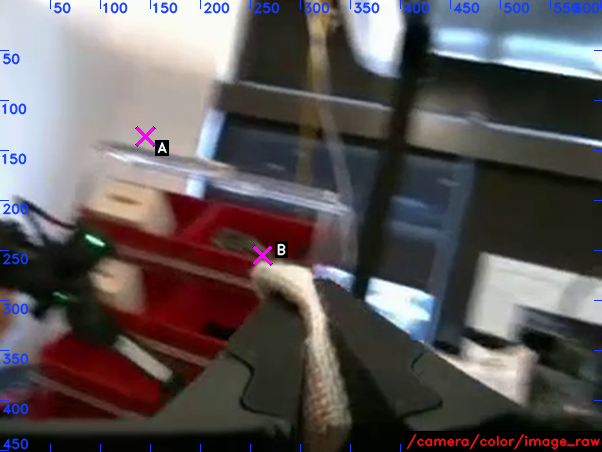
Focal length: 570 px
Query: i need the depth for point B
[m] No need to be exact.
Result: 3.1 m
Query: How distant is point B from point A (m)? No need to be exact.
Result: 1.6 m
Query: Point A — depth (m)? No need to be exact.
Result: 4.1 m
